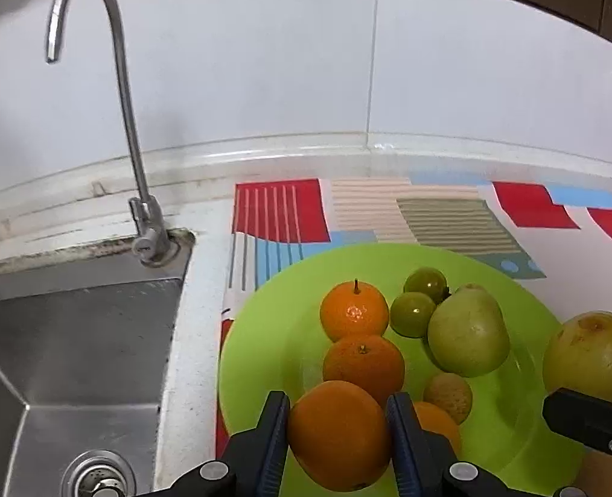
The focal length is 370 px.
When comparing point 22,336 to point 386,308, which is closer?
point 386,308

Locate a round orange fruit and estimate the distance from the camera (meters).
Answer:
[338,434], 0.092 meters

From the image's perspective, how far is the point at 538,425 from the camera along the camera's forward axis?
0.155 metres

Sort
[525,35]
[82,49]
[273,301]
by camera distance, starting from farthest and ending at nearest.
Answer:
[525,35]
[82,49]
[273,301]

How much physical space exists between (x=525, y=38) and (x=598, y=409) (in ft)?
1.363

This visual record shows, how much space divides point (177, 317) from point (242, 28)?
276mm

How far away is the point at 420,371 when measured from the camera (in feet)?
0.657

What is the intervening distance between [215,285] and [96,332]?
172 mm

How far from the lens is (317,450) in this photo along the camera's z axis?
9.2 centimetres

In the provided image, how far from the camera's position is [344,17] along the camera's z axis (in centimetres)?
31.9

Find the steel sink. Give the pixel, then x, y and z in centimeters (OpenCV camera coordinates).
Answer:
[40,356], at (-32.3, 11.2, 34.8)

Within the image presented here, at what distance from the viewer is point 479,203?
1.241 feet

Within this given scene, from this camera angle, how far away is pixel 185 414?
0.610 feet

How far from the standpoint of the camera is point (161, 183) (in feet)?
1.264

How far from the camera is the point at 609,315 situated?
0.366ft

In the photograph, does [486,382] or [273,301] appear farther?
[273,301]

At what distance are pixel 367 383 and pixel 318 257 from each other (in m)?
0.121

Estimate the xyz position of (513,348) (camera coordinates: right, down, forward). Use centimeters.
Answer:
(13.4, 6.1, 20.6)

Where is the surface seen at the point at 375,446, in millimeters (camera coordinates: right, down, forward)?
(19, 55, 91)

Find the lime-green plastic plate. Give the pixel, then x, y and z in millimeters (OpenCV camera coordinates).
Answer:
(257, 320), at (-30, 43, 219)
